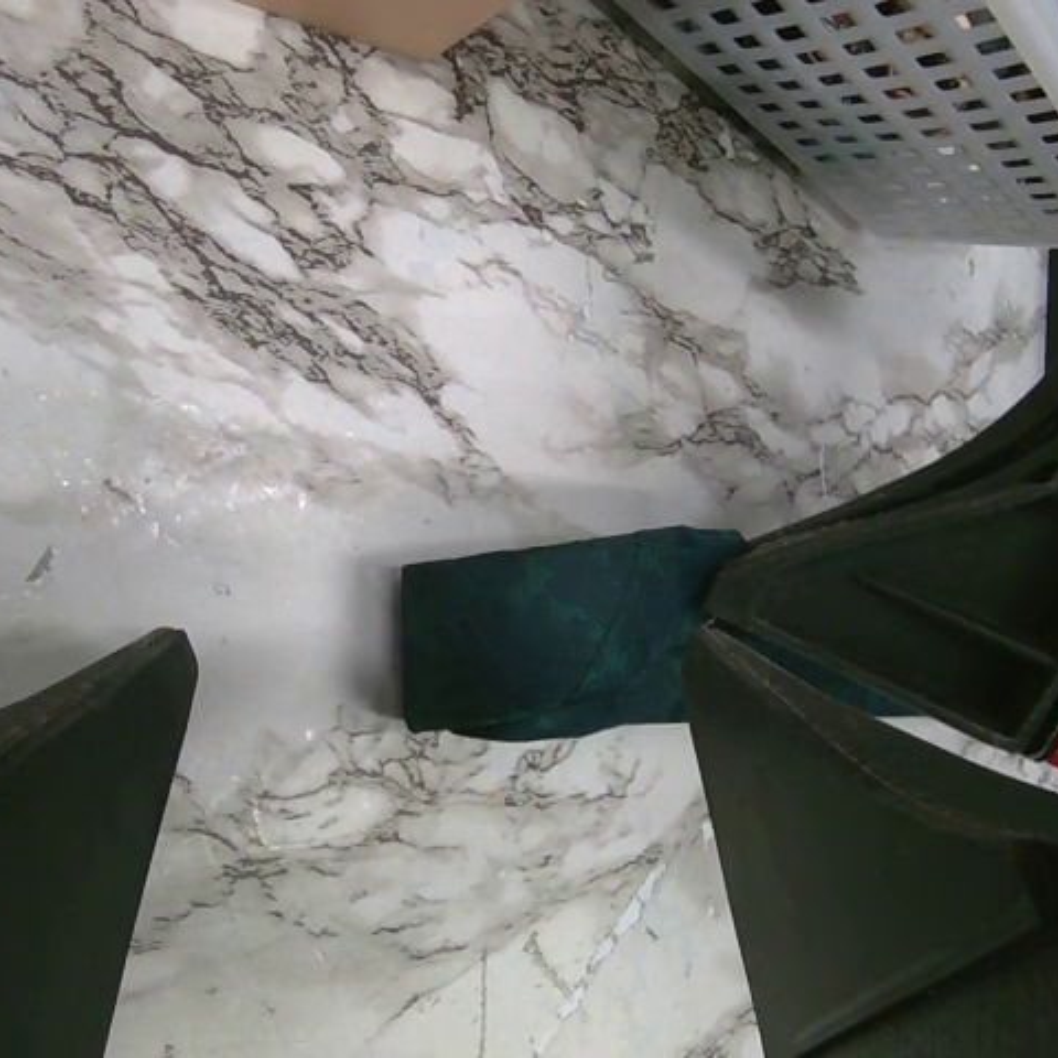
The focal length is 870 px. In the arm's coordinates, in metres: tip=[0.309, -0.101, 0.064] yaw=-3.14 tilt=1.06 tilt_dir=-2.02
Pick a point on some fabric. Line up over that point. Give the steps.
Fabric: at (560, 640)
Going straight down, the gripper lands at: (300, 631)
Error right in the image ≈ 0.057 m
Error up in the image ≈ -0.003 m
Image right, in the arm's axes = (cos(yaw), sin(yaw)) = (cos(-3.14), sin(-3.14)) = (-1.000, -0.002)
Image up, in the arm's axes = (-sin(yaw), cos(yaw)) = (0.002, -1.000)
Move = error right × image right + error up × image up = 0.057 × (-1.000, -0.002) + (-0.003) × (0.002, -1.000) = (-0.057, 0.003) m
Target = tip + move = (0.309, -0.101) + (-0.057, 0.003) = (0.252, -0.098) m
Length of the move = √((-0.057)² + 0.003²) = 0.057 m
Lined up to begin with (within 0.02 m)? 0.057 ≥ 0.02, so no
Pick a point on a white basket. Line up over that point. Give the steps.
White basket: at (951, 120)
Going straight down, the gripper lands at: (300, 631)
Error right in the image ≈ 0.150 m
Error up in the image ≈ 0.134 m
Image right, in the arm's axes = (cos(yaw), sin(yaw)) = (cos(-3.14), sin(-3.14)) = (-1.000, -0.002)
Image up, in the arm's axes = (-sin(yaw), cos(yaw)) = (0.002, -1.000)
Move = error right × image right + error up × image up = 0.150 × (-1.000, -0.002) + 0.134 × (0.002, -1.000) = (-0.150, -0.134) m
Target = tip + move = (0.309, -0.101) + (-0.150, -0.134) = (0.159, -0.235) m
Length of the move = √((-0.150)² + (-0.134)²) = 0.201 m
Lined up to begin with (within 0.02 m)? 0.201 ≥ 0.02, so no
